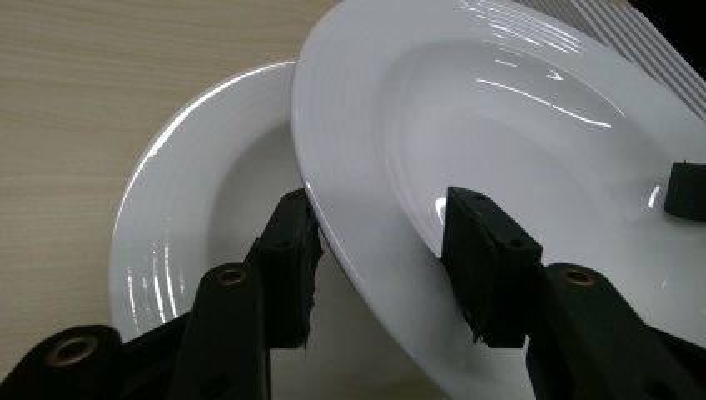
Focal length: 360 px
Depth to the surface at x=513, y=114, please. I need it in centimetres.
~18.5 centimetres
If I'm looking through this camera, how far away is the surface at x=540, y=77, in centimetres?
~18.7 centimetres
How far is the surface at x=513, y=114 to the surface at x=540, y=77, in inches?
~1.0 inches
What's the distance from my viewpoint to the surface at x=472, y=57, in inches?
~6.9 inches
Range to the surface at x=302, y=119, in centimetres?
~9.7 centimetres
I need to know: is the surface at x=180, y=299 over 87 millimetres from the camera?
yes
